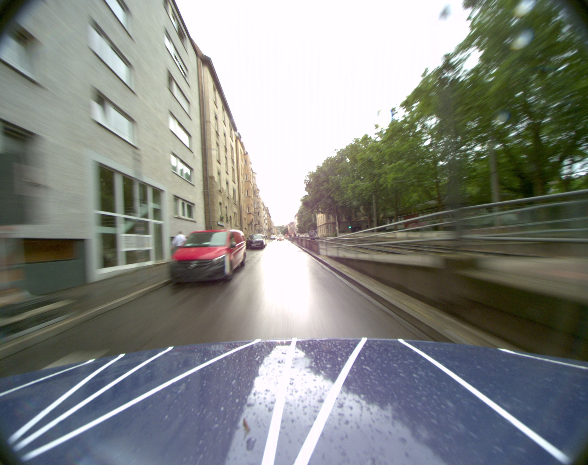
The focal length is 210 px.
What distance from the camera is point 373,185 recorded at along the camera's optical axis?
31412mm

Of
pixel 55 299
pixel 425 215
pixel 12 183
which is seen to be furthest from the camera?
pixel 425 215

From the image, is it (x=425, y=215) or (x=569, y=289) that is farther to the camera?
(x=425, y=215)

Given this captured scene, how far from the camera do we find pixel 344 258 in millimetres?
12653

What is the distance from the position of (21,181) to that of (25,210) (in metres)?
0.46

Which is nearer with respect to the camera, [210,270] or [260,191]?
[210,270]

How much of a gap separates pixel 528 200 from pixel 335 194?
2893 cm

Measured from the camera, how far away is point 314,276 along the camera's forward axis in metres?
8.61

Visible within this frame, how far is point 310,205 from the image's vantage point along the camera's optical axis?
2454 inches

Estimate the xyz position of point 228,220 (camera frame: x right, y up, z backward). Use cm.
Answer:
(-829, 180, -2553)

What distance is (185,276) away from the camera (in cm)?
615

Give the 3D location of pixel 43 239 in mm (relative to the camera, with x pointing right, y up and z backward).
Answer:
(-6844, -129, -5611)

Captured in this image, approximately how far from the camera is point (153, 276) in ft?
28.1

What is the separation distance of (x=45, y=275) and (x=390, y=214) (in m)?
52.7

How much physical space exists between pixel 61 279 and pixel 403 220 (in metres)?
57.4

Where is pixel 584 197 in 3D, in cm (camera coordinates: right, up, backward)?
(3720, 482, -2658)

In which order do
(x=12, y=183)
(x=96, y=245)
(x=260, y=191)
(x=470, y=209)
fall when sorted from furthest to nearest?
(x=260, y=191) > (x=470, y=209) > (x=96, y=245) > (x=12, y=183)

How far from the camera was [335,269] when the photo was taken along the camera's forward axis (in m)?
9.00

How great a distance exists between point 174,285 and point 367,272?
5753 mm

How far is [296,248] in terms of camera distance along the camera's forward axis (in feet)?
81.4

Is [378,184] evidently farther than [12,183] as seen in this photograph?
Yes

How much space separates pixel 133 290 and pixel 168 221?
677 centimetres

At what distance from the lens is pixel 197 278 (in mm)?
6041
